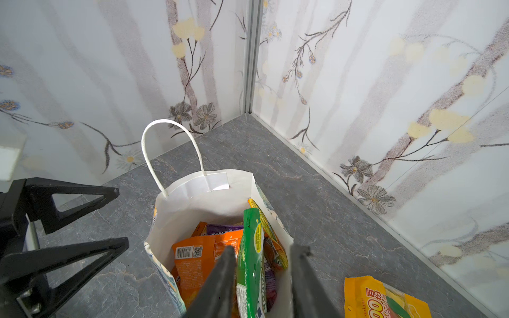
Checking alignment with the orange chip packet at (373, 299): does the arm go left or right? Right.
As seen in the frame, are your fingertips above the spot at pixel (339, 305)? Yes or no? Yes.
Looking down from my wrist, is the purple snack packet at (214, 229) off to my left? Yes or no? Yes.
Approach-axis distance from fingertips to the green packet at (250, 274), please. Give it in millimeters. Approx. 51mm.
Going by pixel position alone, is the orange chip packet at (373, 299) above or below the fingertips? Below.
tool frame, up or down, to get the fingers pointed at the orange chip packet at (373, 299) Down.
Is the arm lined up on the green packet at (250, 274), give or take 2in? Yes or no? No.
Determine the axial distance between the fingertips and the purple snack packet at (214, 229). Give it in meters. Approx. 0.194m.
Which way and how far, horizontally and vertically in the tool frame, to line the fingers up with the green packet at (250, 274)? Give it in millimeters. Left by 10mm, down by 101mm.
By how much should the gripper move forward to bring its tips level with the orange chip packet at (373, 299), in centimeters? Approx. 14.2cm.
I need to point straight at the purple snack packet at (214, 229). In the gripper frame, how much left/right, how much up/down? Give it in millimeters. Left by 89mm, down by 200mm.
